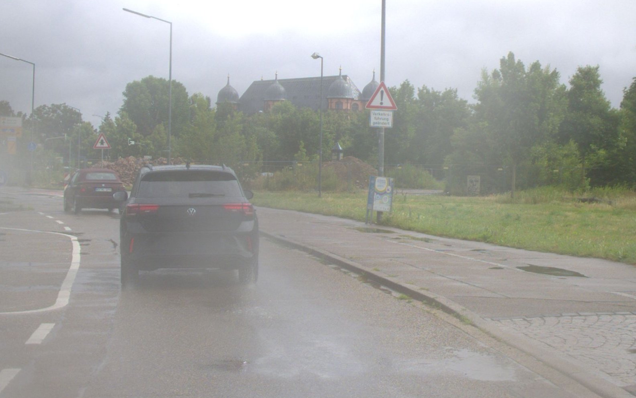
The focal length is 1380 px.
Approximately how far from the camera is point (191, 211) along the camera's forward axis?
16601 millimetres

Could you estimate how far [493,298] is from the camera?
1492 centimetres

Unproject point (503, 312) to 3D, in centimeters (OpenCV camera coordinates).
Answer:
(185, 112, 1380)

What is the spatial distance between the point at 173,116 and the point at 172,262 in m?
1.75

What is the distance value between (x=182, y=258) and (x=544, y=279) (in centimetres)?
449

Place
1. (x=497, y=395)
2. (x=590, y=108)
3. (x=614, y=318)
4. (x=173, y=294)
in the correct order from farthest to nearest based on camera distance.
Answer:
(x=590, y=108)
(x=173, y=294)
(x=614, y=318)
(x=497, y=395)

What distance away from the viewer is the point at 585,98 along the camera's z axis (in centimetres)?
7390

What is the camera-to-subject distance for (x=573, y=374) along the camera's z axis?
10.1m

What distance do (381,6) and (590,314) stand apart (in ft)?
75.2

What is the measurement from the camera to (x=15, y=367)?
34.5ft

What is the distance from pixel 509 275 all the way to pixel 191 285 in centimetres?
418

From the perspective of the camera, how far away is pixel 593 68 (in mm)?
74447

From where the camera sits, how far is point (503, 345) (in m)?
11.9

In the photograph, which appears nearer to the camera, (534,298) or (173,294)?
(534,298)

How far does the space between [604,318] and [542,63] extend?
52.1m

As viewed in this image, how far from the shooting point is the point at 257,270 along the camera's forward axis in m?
16.7

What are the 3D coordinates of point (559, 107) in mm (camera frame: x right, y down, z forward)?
(11200, -4216, 64031)

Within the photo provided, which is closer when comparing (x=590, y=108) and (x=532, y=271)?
(x=532, y=271)

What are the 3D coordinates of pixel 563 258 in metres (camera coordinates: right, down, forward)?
(3.80, 0.91, 21.41)

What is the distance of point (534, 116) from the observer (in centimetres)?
6333

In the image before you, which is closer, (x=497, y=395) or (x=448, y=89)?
(x=497, y=395)

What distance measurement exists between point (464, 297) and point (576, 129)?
60.2 m

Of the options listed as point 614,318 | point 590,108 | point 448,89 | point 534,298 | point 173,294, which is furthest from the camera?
point 590,108
